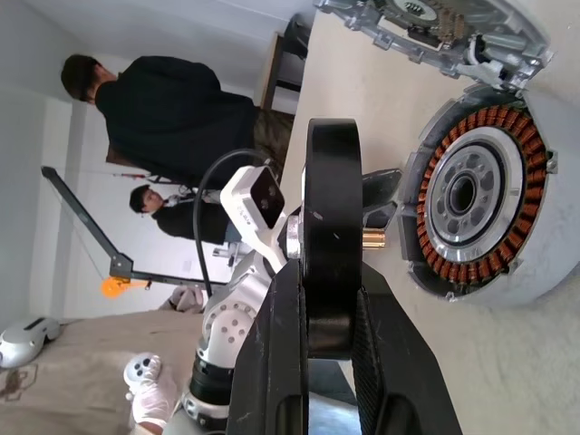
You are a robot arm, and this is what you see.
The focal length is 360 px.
Q1. which one is more distant the surface at [337, 125] or the surface at [244, 311]
A1. The surface at [244, 311]

Q2. Which has the lower depth value, the surface at [490, 403] or the surface at [380, 352]?
A2. The surface at [380, 352]

Q3. Check: the surface at [544, 180] nearer than 60 mm to camera? Return a boolean.
A3. False

Q4. Which is the more distant of the surface at [537, 420] and the surface at [512, 15]?
A4. The surface at [537, 420]

Q5. How far apart, point to point, are the surface at [244, 311] and the surface at [544, 180]?
A5. 242 mm

Q6. Measure the straight-line distance from the surface at [380, 352] to the surface at [512, 15].
A6. 87 mm

